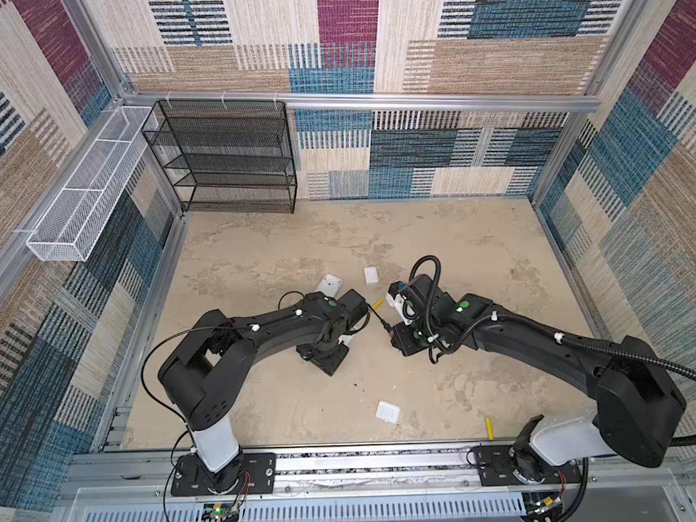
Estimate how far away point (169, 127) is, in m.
1.000
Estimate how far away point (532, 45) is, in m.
0.890
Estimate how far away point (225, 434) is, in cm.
59.5
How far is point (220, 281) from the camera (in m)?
1.047
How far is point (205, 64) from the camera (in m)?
0.904
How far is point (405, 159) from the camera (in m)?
1.163
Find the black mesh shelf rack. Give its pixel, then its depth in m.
(219, 157), 1.125 m
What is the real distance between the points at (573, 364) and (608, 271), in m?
0.616
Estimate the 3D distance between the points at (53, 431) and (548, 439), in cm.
90.7
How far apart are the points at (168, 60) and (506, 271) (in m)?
1.035
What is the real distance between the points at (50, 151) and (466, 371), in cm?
100.1
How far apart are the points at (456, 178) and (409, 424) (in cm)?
76.8
